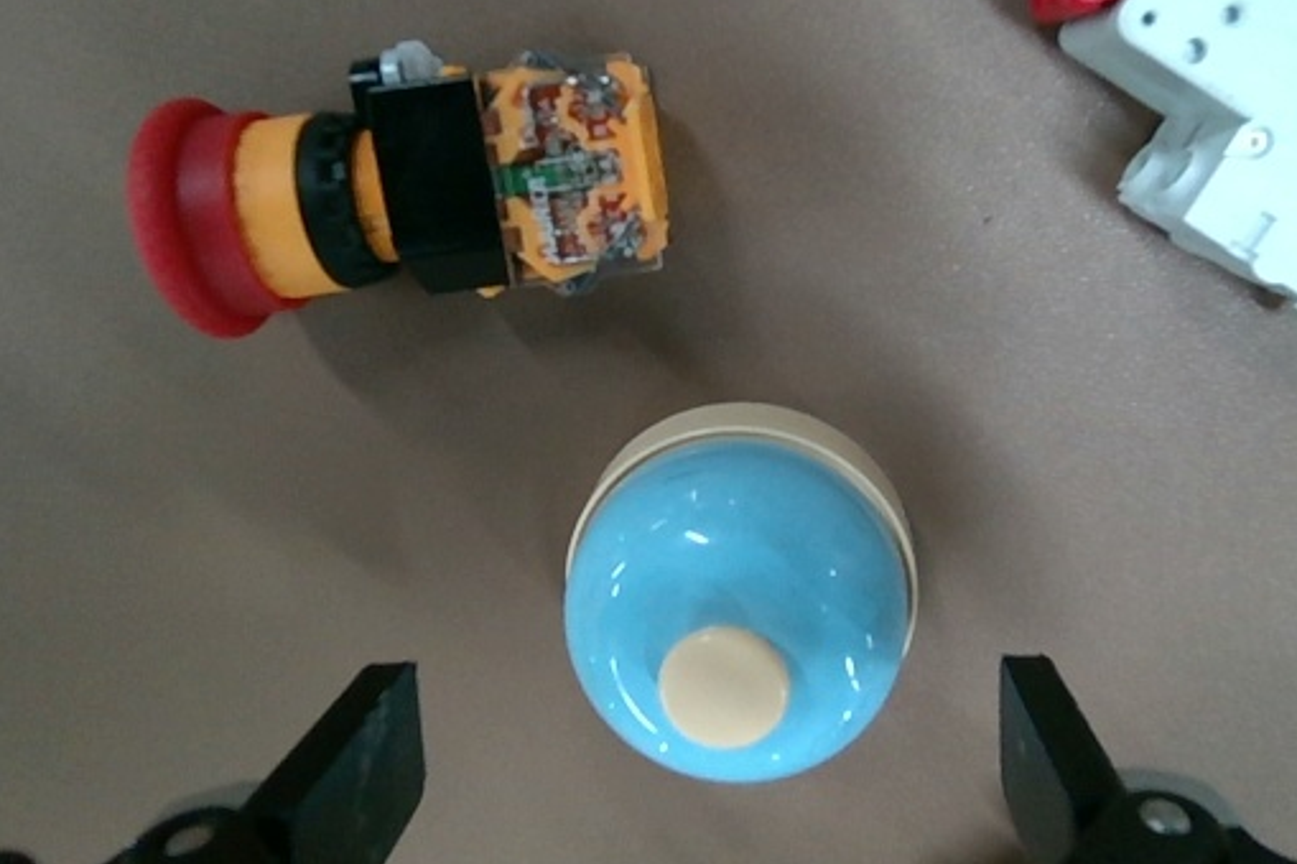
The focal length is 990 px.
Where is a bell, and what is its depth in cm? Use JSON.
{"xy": [740, 595], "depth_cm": 15.0}
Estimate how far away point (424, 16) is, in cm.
16.9
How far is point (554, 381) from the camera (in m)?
0.182
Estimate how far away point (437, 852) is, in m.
0.205
